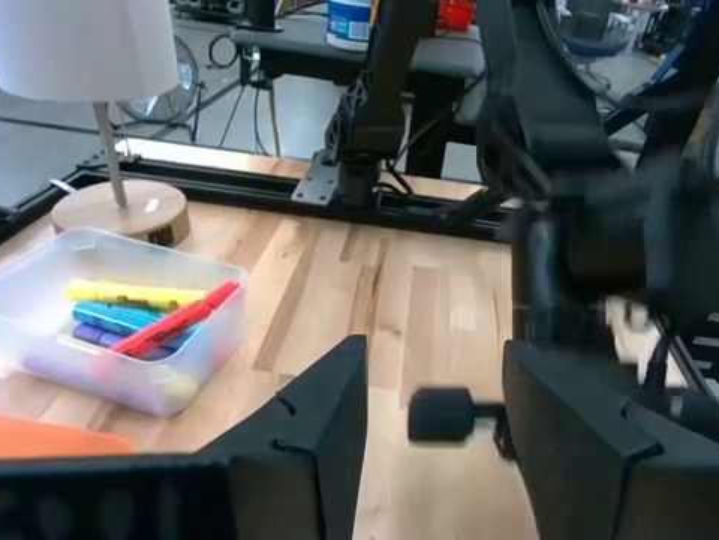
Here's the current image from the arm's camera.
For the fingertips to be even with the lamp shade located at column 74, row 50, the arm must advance 339 millimeters.
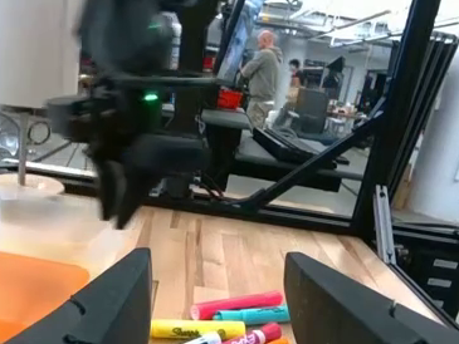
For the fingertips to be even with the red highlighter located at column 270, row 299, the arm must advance 289 millimeters.
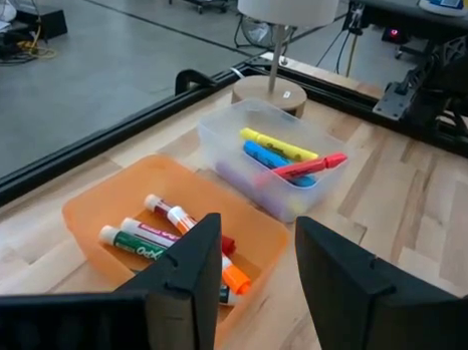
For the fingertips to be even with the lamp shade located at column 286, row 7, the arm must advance 407 millimeters.
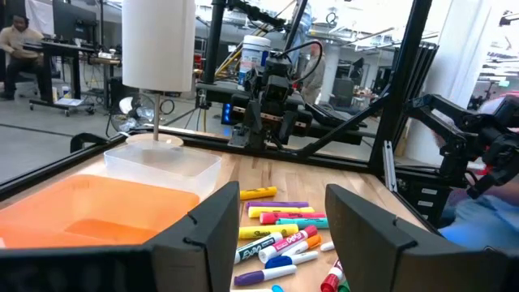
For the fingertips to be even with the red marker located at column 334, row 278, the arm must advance 129 millimeters.
